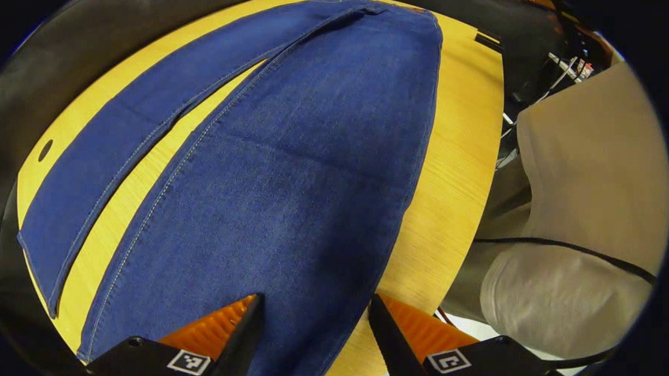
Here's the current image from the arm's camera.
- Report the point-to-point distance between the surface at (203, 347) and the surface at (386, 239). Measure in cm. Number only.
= 13.5
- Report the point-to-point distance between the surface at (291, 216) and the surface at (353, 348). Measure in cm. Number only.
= 11.6
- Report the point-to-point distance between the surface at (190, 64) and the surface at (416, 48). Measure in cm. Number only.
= 32.9
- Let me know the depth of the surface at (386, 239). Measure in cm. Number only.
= 16.1
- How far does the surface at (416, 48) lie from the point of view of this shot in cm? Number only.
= 27.6
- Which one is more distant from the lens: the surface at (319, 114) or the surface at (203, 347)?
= surface at (319, 114)
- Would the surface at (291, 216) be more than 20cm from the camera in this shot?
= nope
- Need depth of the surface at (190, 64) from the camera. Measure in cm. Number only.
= 26.5
